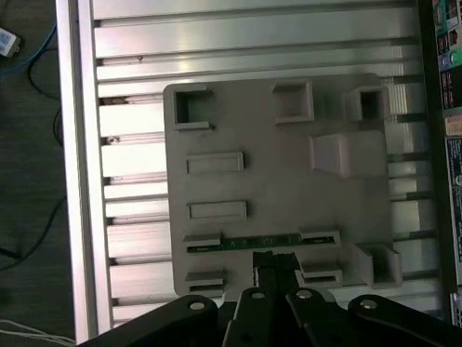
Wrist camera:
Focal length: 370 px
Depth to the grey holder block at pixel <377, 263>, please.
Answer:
34.4 centimeters
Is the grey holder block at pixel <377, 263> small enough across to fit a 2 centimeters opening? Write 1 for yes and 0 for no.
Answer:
0
